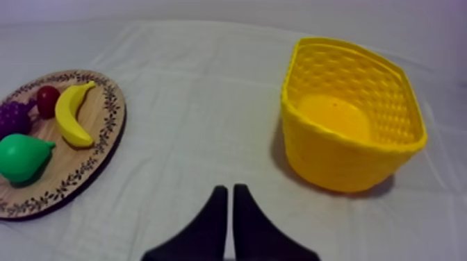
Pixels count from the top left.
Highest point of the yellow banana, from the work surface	36 mm
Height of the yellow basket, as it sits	107 mm
